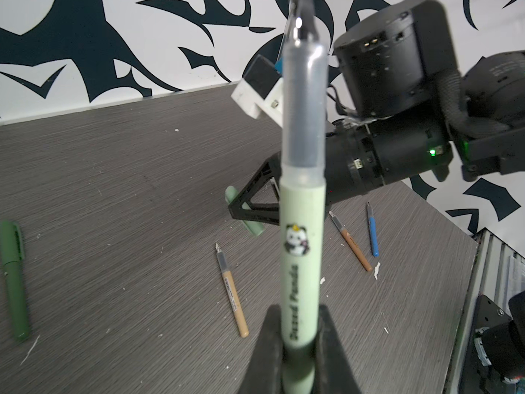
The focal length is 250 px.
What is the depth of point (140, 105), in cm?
51.7
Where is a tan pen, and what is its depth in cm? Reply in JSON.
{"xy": [228, 279], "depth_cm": 33.9}
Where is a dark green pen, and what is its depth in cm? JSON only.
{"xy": [7, 228], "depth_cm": 29.4}
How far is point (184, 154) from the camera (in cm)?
47.1
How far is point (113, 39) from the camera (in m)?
0.461
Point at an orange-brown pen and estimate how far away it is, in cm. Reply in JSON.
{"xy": [362, 260], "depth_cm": 43.8}
